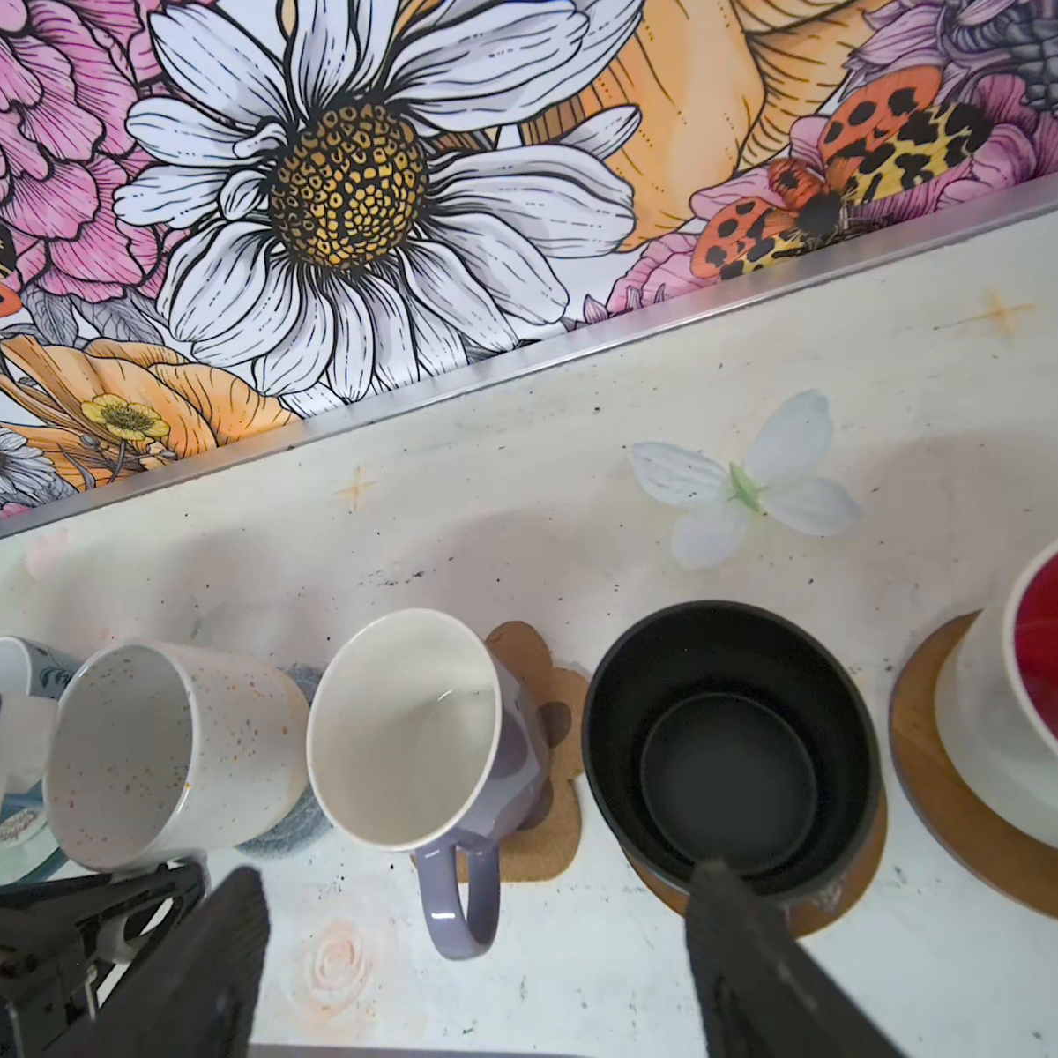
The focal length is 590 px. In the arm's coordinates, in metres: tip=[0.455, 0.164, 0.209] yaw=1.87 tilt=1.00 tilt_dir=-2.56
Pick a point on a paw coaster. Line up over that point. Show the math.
Paw coaster: at (540, 659)
Spot straight below the gripper: (646, 888)
Offset right in the picture ≈ -0.043 m
Offset up in the picture ≈ 0.101 m
Picture right, in the arm's axes = (cos(yaw), sin(yaw)) = (cos(1.87), sin(1.87)) = (-0.295, 0.956)
Picture up, in the arm's axes = (-sin(yaw), cos(yaw)) = (-0.956, -0.295)
Move = offset right × picture right + offset up × picture up = -0.043 × (-0.295, 0.956) + 0.101 × (-0.956, -0.295) = (-0.084, -0.071) m
Target = tip + move = (0.455, 0.164) + (-0.084, -0.071) = (0.371, 0.093) m
Length of the move = √((-0.084)² + (-0.071)²) = 0.110 m
Lined up before moving (within 0.02 m)? 0.110 ≥ 0.02, so no
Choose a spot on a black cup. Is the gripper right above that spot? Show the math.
Black cup: at (727, 750)
Spot straight below the gripper: (646, 888)
Offset right in the picture ≈ 0.041 m
Offset up in the picture ≈ 0.049 m
Picture right, in the arm's axes = (cos(yaw), sin(yaw)) = (cos(1.87), sin(1.87)) = (-0.295, 0.956)
Picture up, in the arm's axes = (-sin(yaw), cos(yaw)) = (-0.956, -0.295)
Move = offset right × picture right + offset up × picture up = 0.041 × (-0.295, 0.956) + 0.049 × (-0.956, -0.295) = (-0.059, 0.025) m
Target = tip + move = (0.455, 0.164) + (-0.059, 0.025) = (0.396, 0.189) m
Length of the move = √((-0.059)² + 0.025²) = 0.064 m
Lined up (within 0.02 m)? 0.064 ≥ 0.02, so no
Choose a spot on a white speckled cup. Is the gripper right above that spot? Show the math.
White speckled cup: at (159, 750)
Spot straight below the gripper: (646, 888)
Offset right in the picture ≈ -0.240 m
Offset up in the picture ≈ 0.064 m
Picture right, in the arm's axes = (cos(yaw), sin(yaw)) = (cos(1.87), sin(1.87)) = (-0.295, 0.956)
Picture up, in the arm's axes = (-sin(yaw), cos(yaw)) = (-0.956, -0.295)
Move = offset right × picture right + offset up × picture up = -0.240 × (-0.295, 0.956) + 0.064 × (-0.956, -0.295) = (0.010, -0.248) m
Target = tip + move = (0.455, 0.164) + (0.010, -0.248) = (0.465, -0.084) m
Length of the move = √(0.010² + (-0.248)²) = 0.248 m
Lined up (within 0.02 m)? 0.248 ≥ 0.02, so no
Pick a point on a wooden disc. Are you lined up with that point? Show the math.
Wooden disc: at (930, 733)
Spot straight below the gripper: (646, 888)
Offset right in the picture ≈ 0.116 m
Offset up in the picture ≈ 0.050 m
Picture right, in the arm's axes = (cos(yaw), sin(yaw)) = (cos(1.87), sin(1.87)) = (-0.295, 0.956)
Picture up, in the arm's axes = (-sin(yaw), cos(yaw)) = (-0.956, -0.295)
Move = offset right × picture right + offset up × picture up = 0.116 × (-0.295, 0.956) + 0.050 × (-0.956, -0.295) = (-0.082, 0.096) m
Target = tip + move = (0.455, 0.164) + (-0.082, 0.096) = (0.373, 0.260) m
Length of the move = √((-0.082)² + 0.096²) = 0.126 m
Lined up (within 0.02 m)? 0.126 ≥ 0.02, so no
